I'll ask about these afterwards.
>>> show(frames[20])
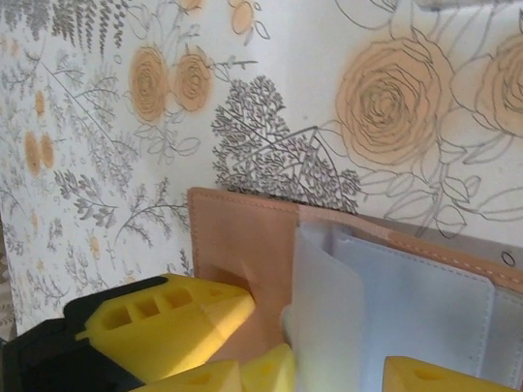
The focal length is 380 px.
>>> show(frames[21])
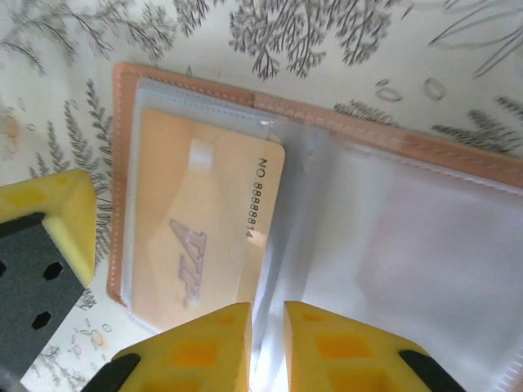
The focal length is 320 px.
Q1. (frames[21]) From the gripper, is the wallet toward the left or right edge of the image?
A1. Right.

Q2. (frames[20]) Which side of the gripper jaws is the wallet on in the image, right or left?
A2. Right.

